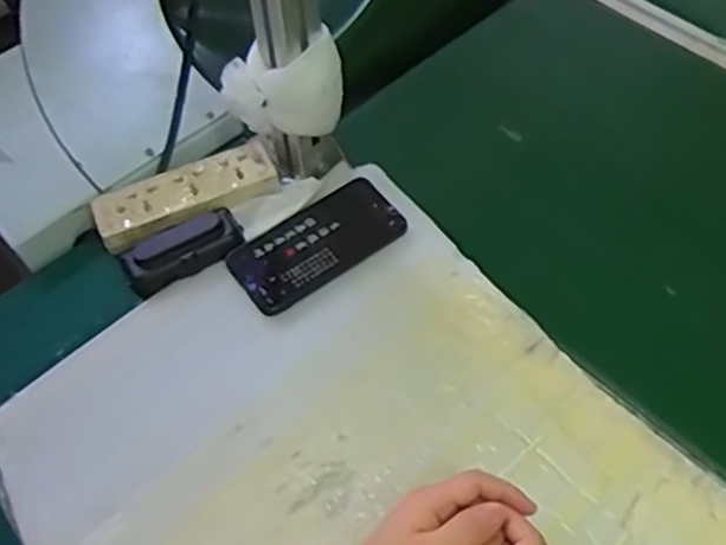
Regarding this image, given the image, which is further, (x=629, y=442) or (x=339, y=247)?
(x=339, y=247)

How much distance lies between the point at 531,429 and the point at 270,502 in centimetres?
20.6

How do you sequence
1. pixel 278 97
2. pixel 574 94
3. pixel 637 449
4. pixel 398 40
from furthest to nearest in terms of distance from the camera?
1. pixel 398 40
2. pixel 574 94
3. pixel 278 97
4. pixel 637 449

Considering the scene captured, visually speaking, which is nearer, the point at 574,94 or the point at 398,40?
the point at 574,94

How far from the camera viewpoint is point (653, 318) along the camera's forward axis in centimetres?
77.3

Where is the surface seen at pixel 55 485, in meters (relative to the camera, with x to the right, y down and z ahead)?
(-0.236, 0.163, 0.567)

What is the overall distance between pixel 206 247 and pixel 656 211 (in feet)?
1.471

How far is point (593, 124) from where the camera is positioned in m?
0.742

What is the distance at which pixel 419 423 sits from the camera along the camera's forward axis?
57.8cm

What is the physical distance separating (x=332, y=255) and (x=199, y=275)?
11.9 cm

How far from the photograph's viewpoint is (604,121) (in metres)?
0.739

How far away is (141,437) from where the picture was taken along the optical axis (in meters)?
0.584

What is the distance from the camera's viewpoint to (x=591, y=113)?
0.741 meters

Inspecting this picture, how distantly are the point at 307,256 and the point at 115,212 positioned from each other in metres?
0.182

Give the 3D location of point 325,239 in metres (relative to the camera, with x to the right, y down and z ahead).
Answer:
(-0.034, -0.029, 0.666)

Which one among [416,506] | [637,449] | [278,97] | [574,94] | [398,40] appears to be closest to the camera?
[416,506]

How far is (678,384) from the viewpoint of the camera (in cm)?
78.0

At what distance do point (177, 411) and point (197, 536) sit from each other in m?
0.101

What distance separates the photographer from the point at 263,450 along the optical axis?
0.568 metres

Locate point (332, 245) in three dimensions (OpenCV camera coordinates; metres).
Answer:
(-0.028, -0.024, 0.663)

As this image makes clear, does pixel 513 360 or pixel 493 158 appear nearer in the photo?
pixel 513 360

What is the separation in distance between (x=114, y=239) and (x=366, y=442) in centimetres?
29.4

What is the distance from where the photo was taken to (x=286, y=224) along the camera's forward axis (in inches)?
26.81
